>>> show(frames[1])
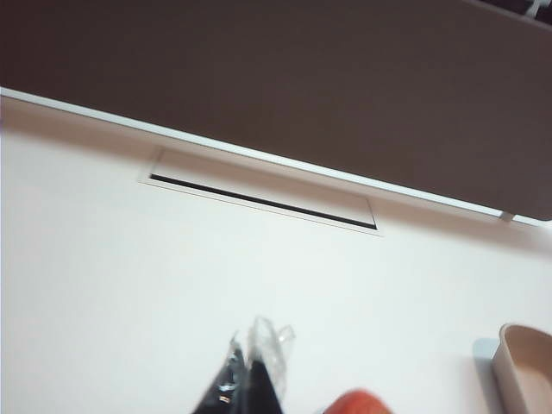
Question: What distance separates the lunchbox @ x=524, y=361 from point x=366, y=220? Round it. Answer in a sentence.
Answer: The direct distance between the lunchbox @ x=524, y=361 and point x=366, y=220 works out to 29 cm.

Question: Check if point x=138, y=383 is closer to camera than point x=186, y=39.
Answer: Yep

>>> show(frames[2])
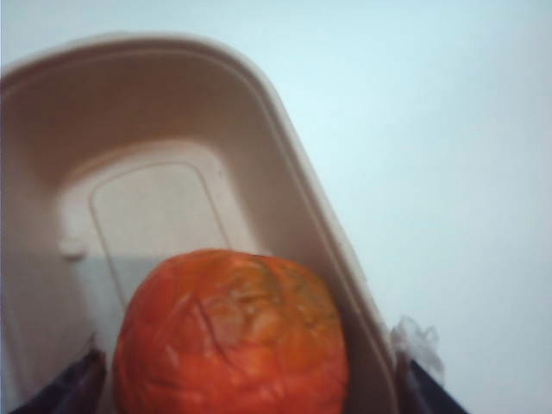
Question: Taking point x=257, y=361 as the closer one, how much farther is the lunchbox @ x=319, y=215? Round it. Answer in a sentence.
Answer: In this image, the lunchbox @ x=319, y=215 is behind point x=257, y=361 by roughly 5 cm.

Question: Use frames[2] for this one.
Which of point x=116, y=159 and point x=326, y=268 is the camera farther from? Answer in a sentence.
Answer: Of point x=116, y=159 and point x=326, y=268, the more distant from the viewpoint is point x=116, y=159.

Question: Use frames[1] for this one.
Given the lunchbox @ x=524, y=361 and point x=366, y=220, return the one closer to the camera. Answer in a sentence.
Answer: Weighing the lunchbox @ x=524, y=361 against point x=366, y=220 for camera distance, the nearer is the lunchbox @ x=524, y=361.

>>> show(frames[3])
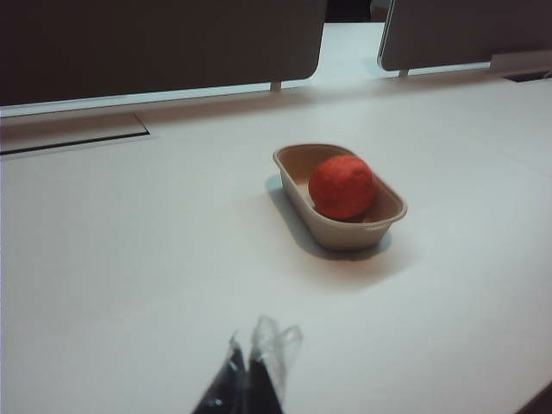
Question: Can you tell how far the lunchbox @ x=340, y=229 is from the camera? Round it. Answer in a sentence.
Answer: Measured from the camera, the lunchbox @ x=340, y=229 is 38 cm away.

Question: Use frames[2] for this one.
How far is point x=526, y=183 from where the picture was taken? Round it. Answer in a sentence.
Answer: Seen from the camera, point x=526, y=183 lies at a depth of 23 cm.

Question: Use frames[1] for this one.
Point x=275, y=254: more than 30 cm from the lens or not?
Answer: Yep

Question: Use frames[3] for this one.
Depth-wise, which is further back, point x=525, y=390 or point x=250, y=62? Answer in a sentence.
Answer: Measured from the camera, the farther of point x=525, y=390 and point x=250, y=62 is point x=250, y=62.

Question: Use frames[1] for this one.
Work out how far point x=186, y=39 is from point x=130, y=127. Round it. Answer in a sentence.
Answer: Going straight from point x=186, y=39 to point x=130, y=127 covers 20 cm.

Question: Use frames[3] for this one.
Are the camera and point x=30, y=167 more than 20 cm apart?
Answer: Yep

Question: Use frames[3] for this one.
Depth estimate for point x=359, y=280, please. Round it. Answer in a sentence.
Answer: As far as I can tell, point x=359, y=280 is 39 cm from the camera.

